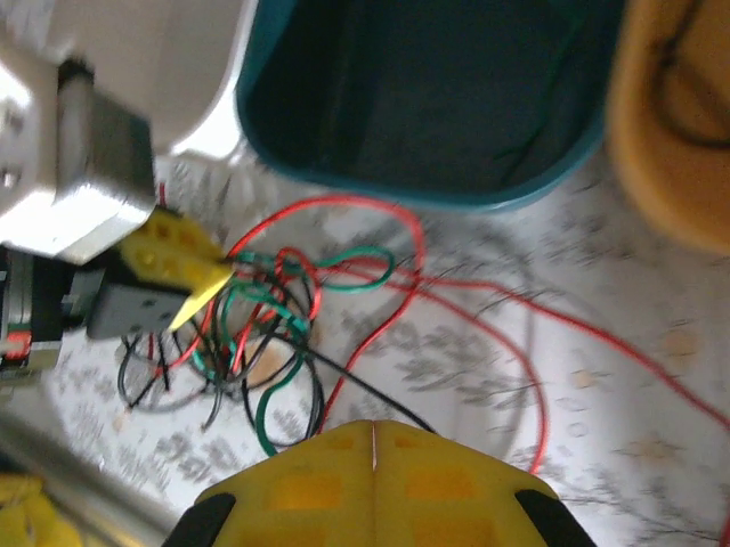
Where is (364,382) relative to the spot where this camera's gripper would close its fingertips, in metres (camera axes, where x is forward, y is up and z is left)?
(0.147, -0.023, 0.003)

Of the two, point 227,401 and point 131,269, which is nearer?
point 131,269

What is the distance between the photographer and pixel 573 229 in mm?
207

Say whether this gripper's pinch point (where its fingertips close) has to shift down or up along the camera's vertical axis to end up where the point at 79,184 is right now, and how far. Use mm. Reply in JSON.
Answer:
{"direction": "up", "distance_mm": 59}

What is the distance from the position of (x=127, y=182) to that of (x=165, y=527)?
10.11 inches

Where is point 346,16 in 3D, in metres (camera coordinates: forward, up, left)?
(0.254, 0.148, 0.013)

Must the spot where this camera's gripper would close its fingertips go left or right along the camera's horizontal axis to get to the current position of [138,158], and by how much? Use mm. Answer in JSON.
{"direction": "left", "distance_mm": 72}

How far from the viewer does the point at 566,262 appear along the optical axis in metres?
0.207

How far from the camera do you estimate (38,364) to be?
15.8cm

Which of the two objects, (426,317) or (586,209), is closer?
(586,209)

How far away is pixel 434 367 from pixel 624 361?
8.6cm

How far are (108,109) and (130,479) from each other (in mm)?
270

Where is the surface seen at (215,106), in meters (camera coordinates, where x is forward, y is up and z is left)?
(0.207, 0.078, 0.072)

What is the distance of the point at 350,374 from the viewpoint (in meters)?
0.243

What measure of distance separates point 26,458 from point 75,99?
0.350 m

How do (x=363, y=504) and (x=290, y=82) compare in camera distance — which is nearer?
(x=363, y=504)

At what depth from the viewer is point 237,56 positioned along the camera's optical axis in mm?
204

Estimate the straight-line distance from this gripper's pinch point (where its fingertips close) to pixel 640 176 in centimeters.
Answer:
11.6

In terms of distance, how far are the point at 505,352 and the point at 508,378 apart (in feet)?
0.041

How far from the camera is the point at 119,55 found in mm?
305

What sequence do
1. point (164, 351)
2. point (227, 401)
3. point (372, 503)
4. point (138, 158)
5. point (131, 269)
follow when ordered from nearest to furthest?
point (372, 503) < point (138, 158) < point (131, 269) < point (227, 401) < point (164, 351)

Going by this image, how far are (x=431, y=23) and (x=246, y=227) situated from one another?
15.9 centimetres

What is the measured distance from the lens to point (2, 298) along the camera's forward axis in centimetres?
14.6

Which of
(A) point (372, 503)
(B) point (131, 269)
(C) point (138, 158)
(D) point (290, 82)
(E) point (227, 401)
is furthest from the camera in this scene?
(E) point (227, 401)

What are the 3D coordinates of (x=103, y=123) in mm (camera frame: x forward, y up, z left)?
(127, 43, 77)

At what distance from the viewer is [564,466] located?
200mm

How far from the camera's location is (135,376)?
1.010 feet
